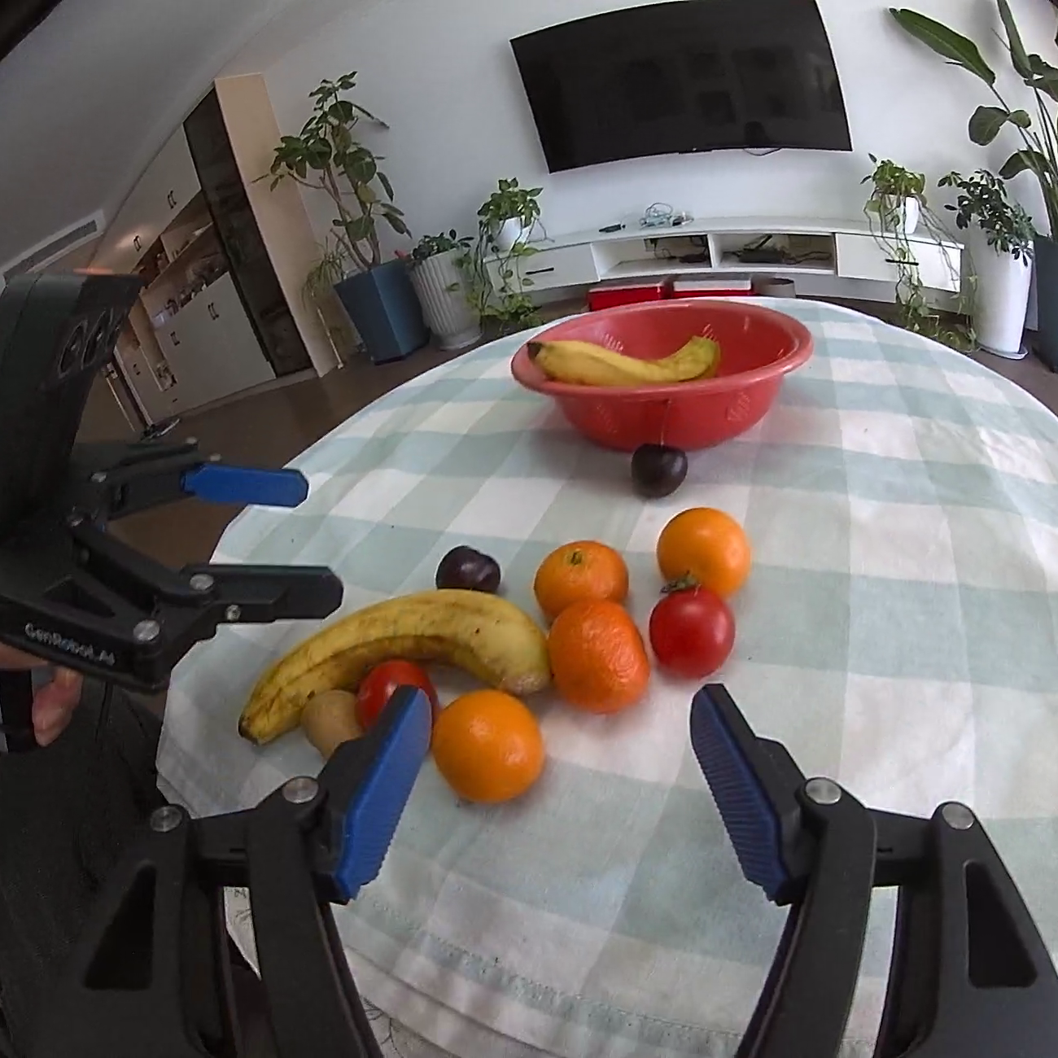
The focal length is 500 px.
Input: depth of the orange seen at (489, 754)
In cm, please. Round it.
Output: 14 cm.
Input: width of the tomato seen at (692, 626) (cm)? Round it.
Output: 3 cm.
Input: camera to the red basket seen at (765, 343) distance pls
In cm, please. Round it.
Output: 30 cm.
